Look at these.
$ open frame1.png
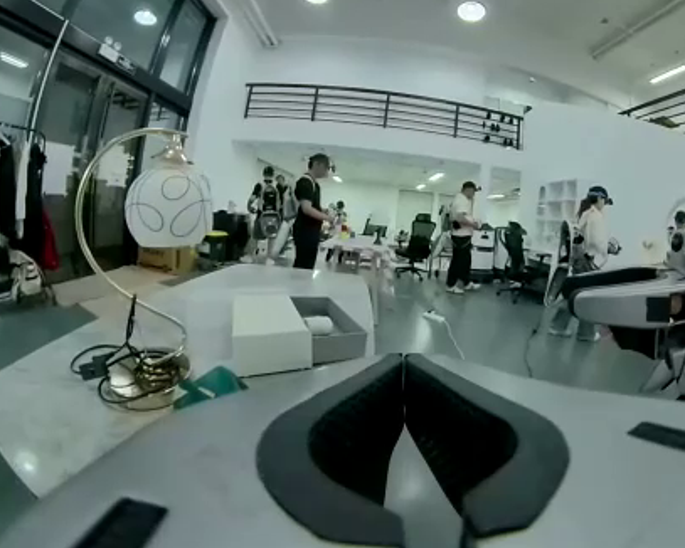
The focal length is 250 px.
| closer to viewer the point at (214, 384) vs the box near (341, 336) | The point at (214, 384) |
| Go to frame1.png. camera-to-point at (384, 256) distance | 2.14 meters |
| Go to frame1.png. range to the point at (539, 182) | 3.37 meters |
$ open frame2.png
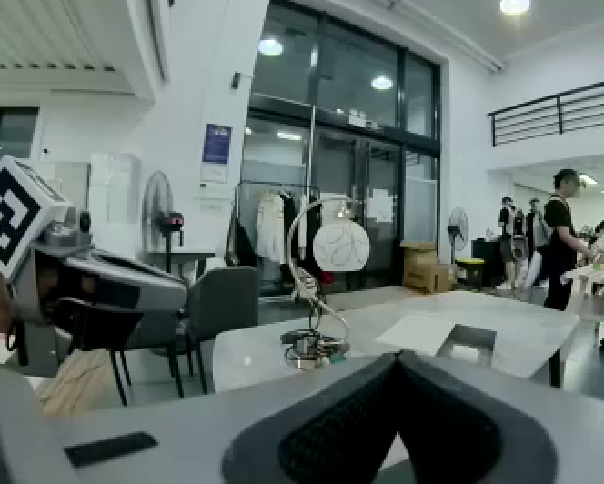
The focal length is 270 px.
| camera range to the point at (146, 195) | 2.70 meters |
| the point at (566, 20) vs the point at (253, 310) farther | The point at (566, 20) |
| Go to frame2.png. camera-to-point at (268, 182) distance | 3.52 meters |
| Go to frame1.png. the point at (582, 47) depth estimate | 2.87 meters |
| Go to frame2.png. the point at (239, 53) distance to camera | 3.06 meters |
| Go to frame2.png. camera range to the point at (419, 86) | 4.24 meters |
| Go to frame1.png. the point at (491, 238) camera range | 4.07 meters |
